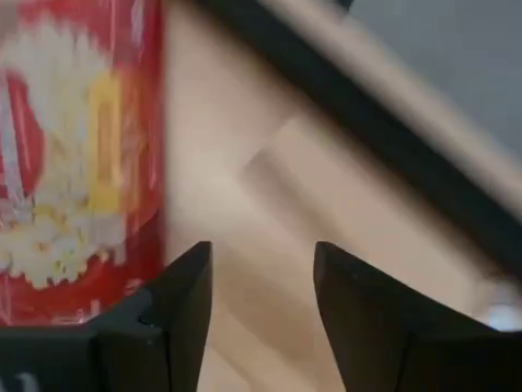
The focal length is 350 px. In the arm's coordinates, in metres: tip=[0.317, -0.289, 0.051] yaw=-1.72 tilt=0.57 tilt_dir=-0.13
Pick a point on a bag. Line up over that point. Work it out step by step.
Bag: at (42, 172)
Spot straight below the gripper: (254, 264)
Offset right in the picture ~ -0.094 m
Offset up in the picture ~ 0.038 m
Picture right, in the arm's axes = (cos(yaw), sin(yaw)) = (cos(-1.72), sin(-1.72)) = (-0.149, -0.989)
Picture up, in the arm's axes = (-sin(yaw), cos(yaw)) = (0.989, -0.149)
Move = offset right * picture right + offset up * picture up = -0.094 * (-0.149, -0.989) + 0.038 * (0.989, -0.149) = (0.052, 0.087) m
Target = tip + move = (0.317, -0.289) + (0.052, 0.087) = (0.369, -0.202) m
Length of the move = sqrt(0.052**2 + 0.087**2) = 0.101 m
Lined up to begin with (within 0.02 m)? 0.101 >= 0.02, so no
